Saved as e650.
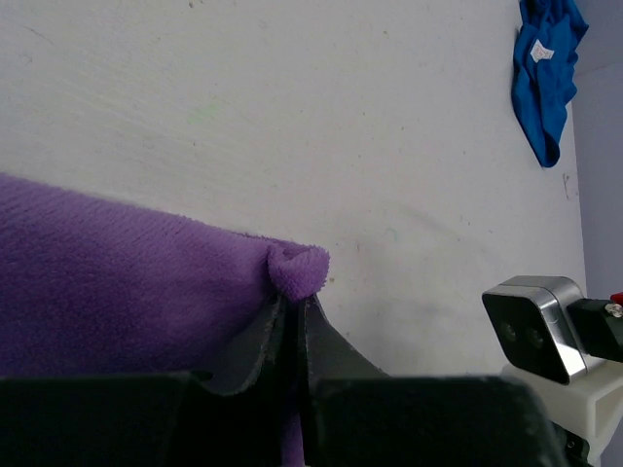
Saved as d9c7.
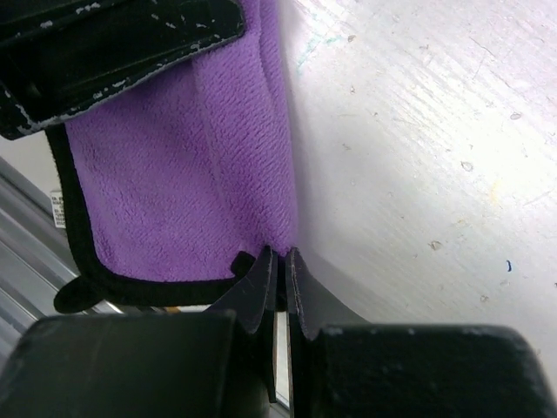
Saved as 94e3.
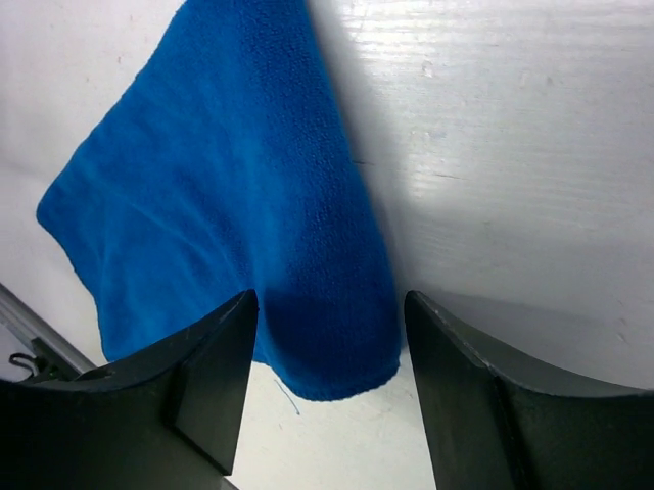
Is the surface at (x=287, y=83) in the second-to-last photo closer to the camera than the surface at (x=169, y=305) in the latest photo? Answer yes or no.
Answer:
yes
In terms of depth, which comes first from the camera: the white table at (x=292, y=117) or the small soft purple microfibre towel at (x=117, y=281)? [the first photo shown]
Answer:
the small soft purple microfibre towel
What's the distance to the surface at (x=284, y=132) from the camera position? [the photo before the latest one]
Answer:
13.4 centimetres
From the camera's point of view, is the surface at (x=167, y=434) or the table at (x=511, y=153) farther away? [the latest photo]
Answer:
the table at (x=511, y=153)
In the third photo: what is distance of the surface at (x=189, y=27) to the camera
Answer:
14.2 centimetres
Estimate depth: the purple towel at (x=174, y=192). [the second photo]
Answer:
15.1 centimetres
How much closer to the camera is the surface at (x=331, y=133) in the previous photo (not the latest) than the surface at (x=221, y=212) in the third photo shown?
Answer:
2.5 centimetres
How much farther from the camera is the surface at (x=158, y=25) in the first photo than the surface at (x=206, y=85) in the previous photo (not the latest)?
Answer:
2.0 centimetres
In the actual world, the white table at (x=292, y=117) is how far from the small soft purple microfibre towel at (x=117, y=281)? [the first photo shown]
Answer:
11.7 centimetres
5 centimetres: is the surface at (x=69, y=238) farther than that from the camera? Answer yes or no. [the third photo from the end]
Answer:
yes
